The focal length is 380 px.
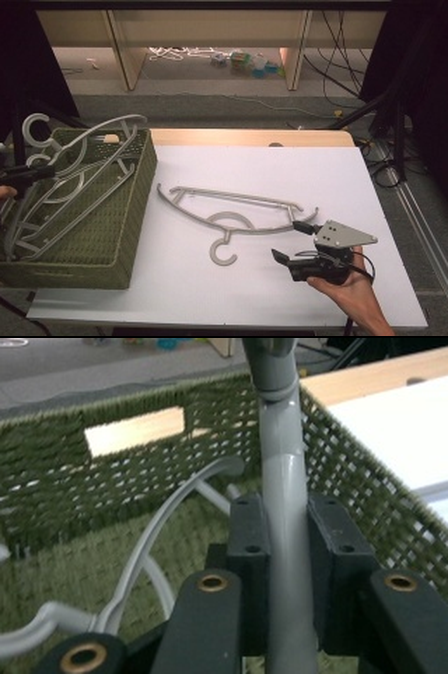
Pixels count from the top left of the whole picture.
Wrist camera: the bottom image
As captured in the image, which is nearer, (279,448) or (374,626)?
(374,626)

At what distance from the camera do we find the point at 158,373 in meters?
1.70

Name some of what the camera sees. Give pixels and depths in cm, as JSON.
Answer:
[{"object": "basket", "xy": [23, 463], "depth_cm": 27.9}]

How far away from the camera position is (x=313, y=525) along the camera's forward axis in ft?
0.30

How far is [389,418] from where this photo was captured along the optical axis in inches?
19.20

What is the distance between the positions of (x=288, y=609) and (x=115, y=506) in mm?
285

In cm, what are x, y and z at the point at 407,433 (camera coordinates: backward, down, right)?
(-46.7, -9.3, 23.8)

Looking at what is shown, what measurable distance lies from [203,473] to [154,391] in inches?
3.47

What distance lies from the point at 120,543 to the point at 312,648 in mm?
268

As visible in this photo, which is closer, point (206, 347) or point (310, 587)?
point (310, 587)

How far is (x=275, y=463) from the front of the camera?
0.12 meters

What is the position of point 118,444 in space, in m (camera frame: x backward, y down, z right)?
(-0.434, -0.070, -0.118)

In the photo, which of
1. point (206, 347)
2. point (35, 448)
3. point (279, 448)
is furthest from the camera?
point (206, 347)

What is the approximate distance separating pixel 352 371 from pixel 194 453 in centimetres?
37.6

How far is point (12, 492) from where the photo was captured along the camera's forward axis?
0.29 metres

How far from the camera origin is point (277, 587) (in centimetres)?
9.2

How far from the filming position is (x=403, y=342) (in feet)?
4.67

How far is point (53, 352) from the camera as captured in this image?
1758mm
